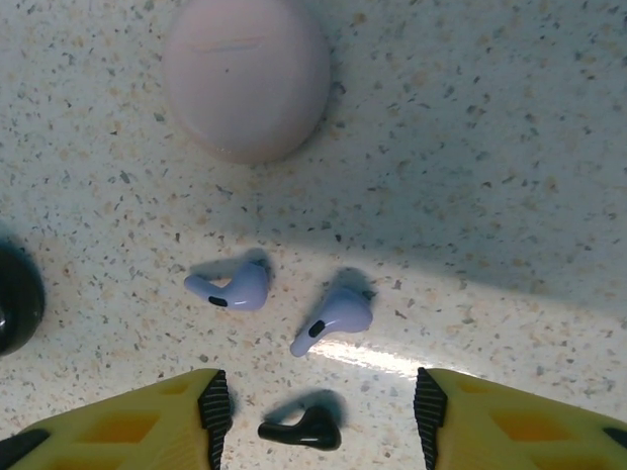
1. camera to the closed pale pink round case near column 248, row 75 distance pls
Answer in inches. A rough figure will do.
4 in
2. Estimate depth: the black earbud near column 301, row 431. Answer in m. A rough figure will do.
0.14 m
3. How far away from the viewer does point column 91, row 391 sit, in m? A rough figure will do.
0.17 m
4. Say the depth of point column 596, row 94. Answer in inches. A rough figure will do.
4 in
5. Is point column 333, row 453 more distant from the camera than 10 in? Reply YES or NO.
NO
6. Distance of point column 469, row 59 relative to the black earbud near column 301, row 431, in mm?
128 mm
